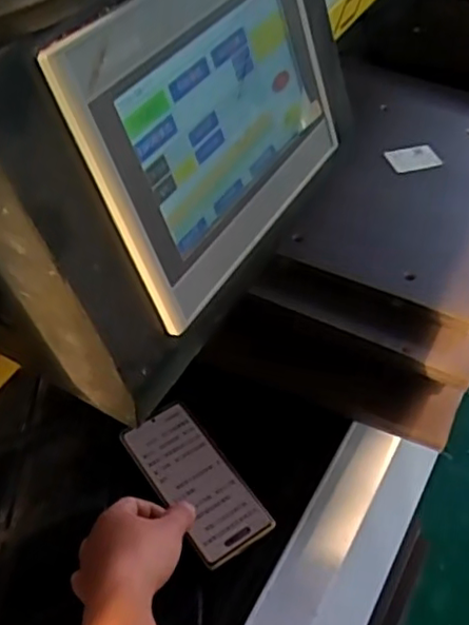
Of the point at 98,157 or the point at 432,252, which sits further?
the point at 432,252

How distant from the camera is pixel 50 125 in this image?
0.276 metres

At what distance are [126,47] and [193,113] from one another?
55 millimetres

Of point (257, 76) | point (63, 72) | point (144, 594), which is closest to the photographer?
point (63, 72)

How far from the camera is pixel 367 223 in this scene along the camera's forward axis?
78.6 centimetres

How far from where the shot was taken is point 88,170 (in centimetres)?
29.1

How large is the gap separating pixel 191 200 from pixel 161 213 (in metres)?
0.025

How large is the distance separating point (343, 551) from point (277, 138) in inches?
16.68

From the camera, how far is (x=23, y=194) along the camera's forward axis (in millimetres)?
265

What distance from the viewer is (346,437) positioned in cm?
70.0

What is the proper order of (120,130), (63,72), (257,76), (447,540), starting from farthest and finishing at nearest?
(447,540)
(257,76)
(120,130)
(63,72)

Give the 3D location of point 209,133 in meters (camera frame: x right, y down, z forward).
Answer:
(-0.013, -0.094, 0.350)

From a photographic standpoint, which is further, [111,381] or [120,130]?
[111,381]

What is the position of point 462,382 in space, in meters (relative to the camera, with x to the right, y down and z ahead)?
(0.214, 0.066, 0.635)

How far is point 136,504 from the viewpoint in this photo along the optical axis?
58.5 centimetres

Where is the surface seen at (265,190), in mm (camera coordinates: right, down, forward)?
(18, -72, 396)

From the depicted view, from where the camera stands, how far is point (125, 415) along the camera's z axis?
346 mm

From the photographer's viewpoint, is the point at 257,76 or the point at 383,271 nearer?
the point at 257,76

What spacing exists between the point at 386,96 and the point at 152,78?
650mm

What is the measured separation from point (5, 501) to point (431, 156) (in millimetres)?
622

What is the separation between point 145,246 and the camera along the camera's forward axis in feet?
1.034

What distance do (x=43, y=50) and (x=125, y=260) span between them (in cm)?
9.9

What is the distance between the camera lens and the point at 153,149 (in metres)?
0.316
